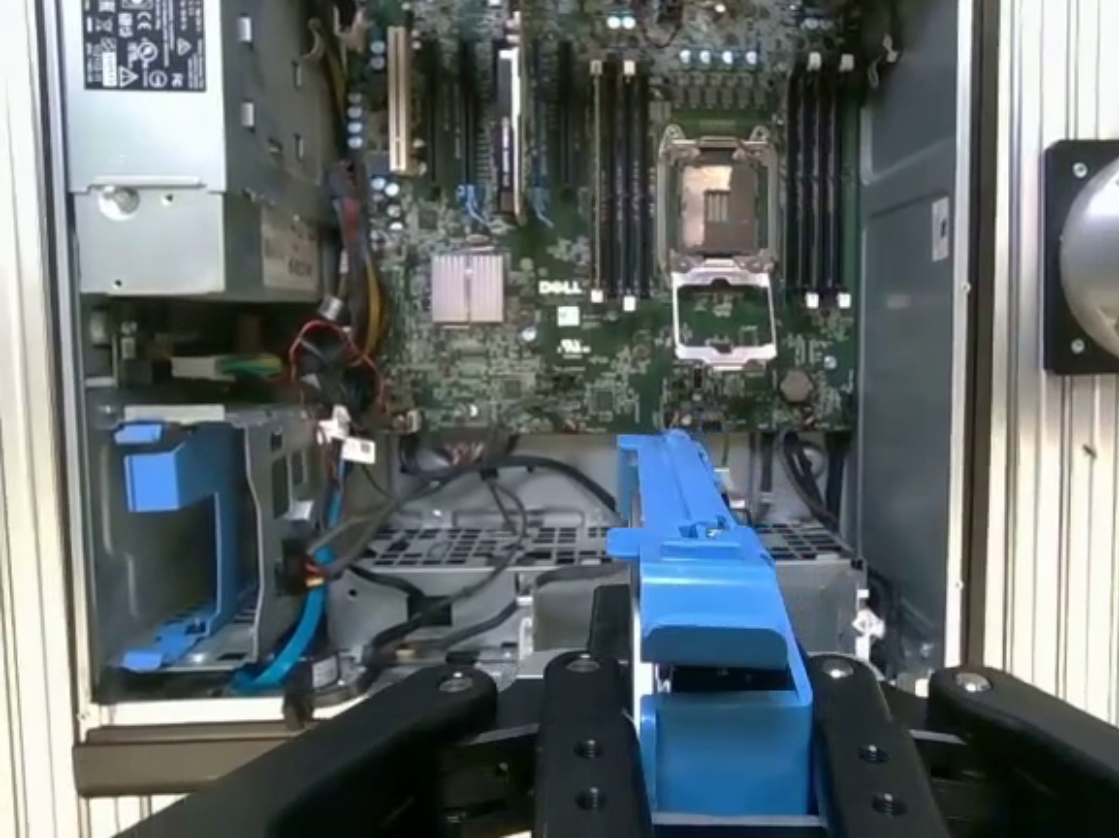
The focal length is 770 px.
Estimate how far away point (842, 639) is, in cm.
38.4
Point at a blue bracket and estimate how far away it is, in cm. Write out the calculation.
Position in the image: (726, 751)
Edges: (641, 637), (787, 613)
Span in pixels = √((787 - 641)² + (637 - 613)²) = 148 px
Physical span ≈ 2.0 cm
Distance = focal length · physical span / span in pixels = 770 · 2.0 / 148 = 10.4 cm
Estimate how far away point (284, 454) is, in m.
0.393
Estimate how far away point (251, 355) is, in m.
0.425
